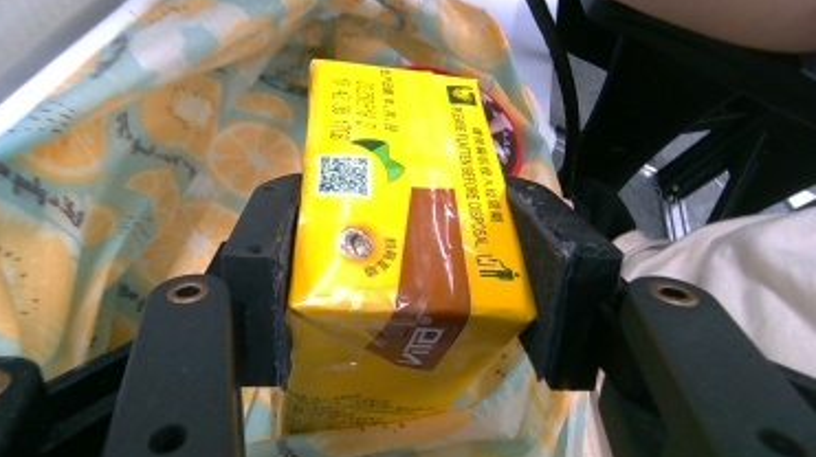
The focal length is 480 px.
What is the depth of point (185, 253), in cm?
19.9
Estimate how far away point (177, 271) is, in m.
0.20
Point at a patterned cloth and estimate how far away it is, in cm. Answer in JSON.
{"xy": [102, 194], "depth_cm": 15.8}
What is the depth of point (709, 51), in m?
0.32
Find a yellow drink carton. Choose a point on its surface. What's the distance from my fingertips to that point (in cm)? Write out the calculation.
Where the fingertips would meet: pixel (392, 214), depth ≈ 11.2 cm
Yellow drink carton: pixel (412, 302), depth ≈ 8.0 cm
Ahead = object depth - fingertip depth = 8.0 - 11.2 = -3.2 cm
Right of the fingertips ≈ 0.1 cm
Down from the fingertips ≈ 1.4 cm
Straight-line distance = √(ahead² + right² + down²) = √((-3.2)² + 0.1² + 1.4²) = 3.5 cm
